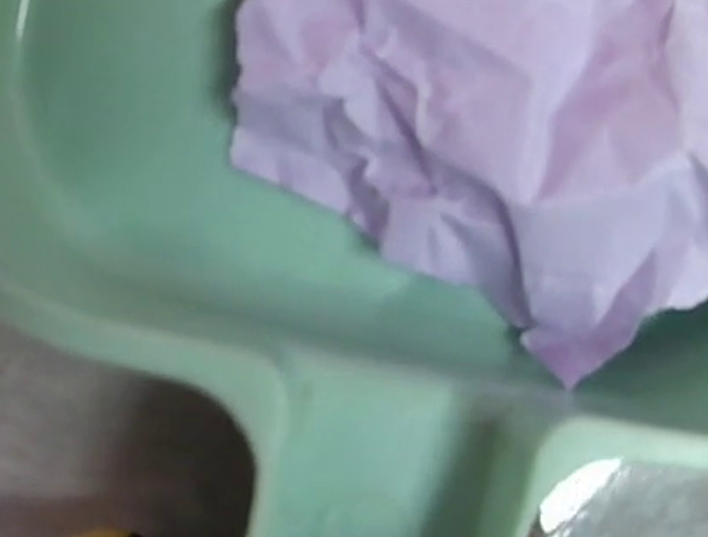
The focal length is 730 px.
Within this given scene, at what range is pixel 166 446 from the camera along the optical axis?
0.10m

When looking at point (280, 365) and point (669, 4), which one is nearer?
point (280, 365)

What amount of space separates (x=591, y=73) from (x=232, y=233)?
0.168ft

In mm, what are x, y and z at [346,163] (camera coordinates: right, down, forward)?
(-1, -13, 92)

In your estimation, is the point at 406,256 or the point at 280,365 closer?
the point at 280,365

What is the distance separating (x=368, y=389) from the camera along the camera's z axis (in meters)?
0.07

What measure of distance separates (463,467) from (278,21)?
0.189ft

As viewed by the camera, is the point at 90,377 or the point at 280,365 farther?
the point at 90,377

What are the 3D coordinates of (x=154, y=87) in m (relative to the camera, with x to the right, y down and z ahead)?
(-0.027, -0.024, 0.093)

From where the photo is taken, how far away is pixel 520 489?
0.211 feet

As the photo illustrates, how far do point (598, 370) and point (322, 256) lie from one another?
40mm

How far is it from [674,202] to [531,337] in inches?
1.00

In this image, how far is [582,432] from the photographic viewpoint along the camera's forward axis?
6.5 cm

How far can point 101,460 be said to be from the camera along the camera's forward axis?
0.10 metres

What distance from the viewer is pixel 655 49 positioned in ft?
0.29

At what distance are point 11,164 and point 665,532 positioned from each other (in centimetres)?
11.1

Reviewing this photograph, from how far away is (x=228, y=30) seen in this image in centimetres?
9.3

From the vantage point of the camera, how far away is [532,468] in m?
0.06

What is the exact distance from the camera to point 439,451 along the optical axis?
0.218 feet

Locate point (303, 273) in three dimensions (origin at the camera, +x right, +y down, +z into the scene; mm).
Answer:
(-7, 1, 94)
